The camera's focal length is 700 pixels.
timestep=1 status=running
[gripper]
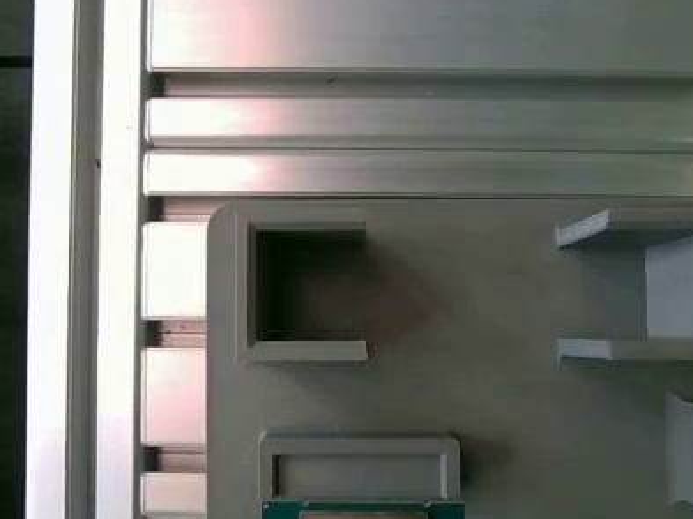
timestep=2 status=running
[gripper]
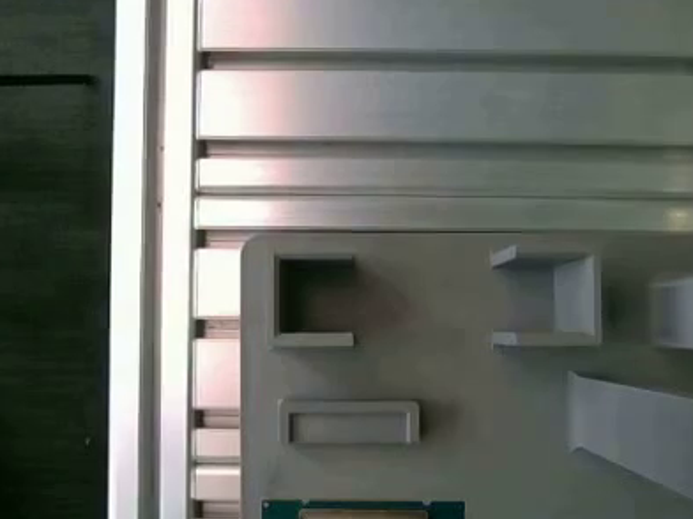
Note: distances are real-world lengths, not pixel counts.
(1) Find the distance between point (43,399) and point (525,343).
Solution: 40.8 in
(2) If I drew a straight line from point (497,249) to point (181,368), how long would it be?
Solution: Around 5.8 in.
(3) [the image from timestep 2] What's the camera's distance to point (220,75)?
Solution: Around 12.4 in.
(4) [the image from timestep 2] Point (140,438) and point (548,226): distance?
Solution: They're about 8.0 in apart.
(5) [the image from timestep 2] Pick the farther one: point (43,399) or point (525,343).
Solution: Point (43,399), it's more distant.
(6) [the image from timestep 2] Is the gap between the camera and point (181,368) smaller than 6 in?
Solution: no
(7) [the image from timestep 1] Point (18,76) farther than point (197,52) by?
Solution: Roughly 33.4 in farther from the camera.
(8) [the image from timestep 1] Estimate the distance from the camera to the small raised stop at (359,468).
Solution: Roughly 7.9 in from the viewpoint.
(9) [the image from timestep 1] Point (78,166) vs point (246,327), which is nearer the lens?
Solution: Point (246,327) is closer to the camera.
